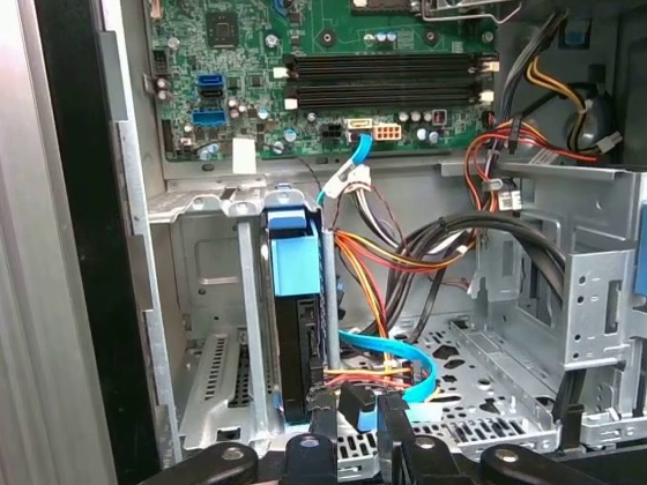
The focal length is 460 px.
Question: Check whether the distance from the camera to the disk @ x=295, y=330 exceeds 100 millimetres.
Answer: Yes

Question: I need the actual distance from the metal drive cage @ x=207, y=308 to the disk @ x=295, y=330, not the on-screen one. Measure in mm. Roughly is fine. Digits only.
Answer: 167

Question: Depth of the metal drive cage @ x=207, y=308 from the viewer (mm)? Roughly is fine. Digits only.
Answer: 364

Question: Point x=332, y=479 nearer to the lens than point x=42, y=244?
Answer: Yes

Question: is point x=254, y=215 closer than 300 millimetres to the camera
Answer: Yes

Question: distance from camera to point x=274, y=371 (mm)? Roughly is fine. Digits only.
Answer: 222

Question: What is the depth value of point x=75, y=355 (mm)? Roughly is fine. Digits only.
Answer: 364

